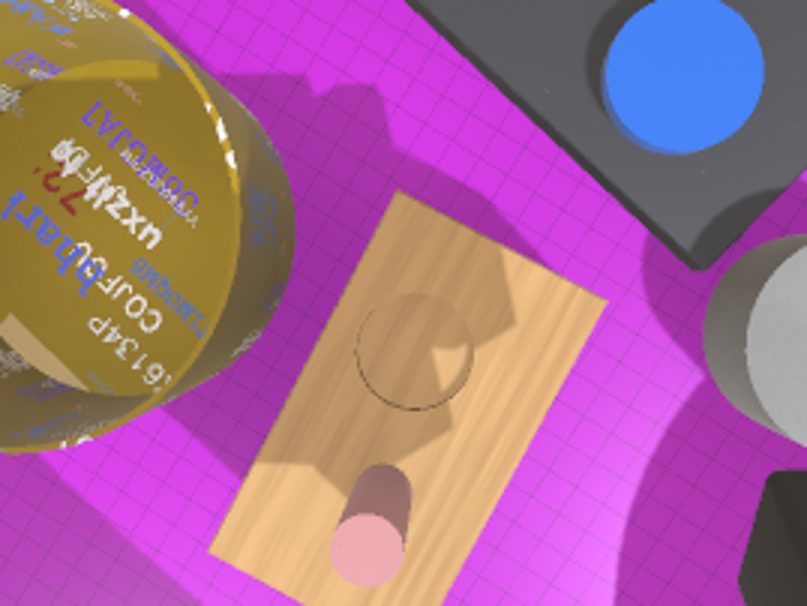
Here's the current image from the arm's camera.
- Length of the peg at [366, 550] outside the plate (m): 0.044
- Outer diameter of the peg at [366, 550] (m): 0.013
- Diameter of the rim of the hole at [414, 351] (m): 0.025
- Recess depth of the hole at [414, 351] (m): 0.003
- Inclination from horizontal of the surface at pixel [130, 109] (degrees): 0
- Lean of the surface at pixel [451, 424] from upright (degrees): 89
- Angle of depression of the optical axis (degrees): 87
